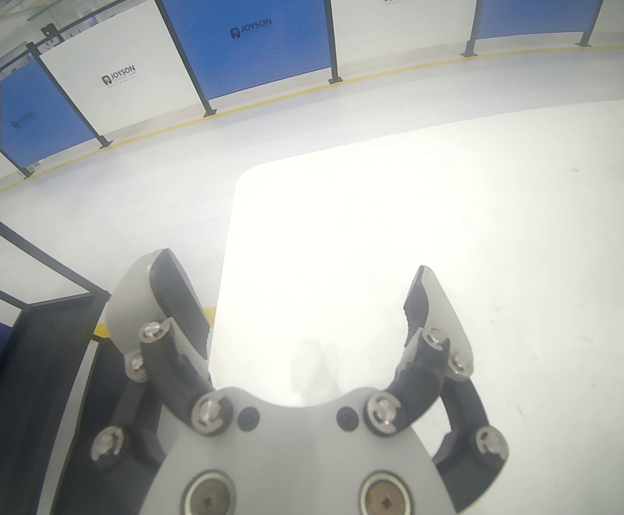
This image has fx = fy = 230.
Tell me if the spot at <333, 252> is beyond 20 centimetres from the camera.

Yes.

Is the spot at <499, 370> farther from the camera than the spot at <168, 65>?

No.

what is distance of the spot at <138, 84> to the camera
Use cm. Answer in a sentence.

It's about 236 centimetres away.

Which has the larger distance to the camera, the spot at <493, 141> or the spot at <203, 207>? Answer in a sentence.

The spot at <203, 207> is farther.

How far from the camera would you say the spot at <75, 247> is (cm)? Tell me briefly.

Maybe 167 centimetres.

How far off is the spot at <499, 370> from the spot at <203, 207> (cm)? Tell me briefly.

About 175 centimetres.

Estimate how far the spot at <75, 247> lies from the spot at <138, 84> in the physical scene. Use cm. Tell me briefly.

About 192 centimetres.

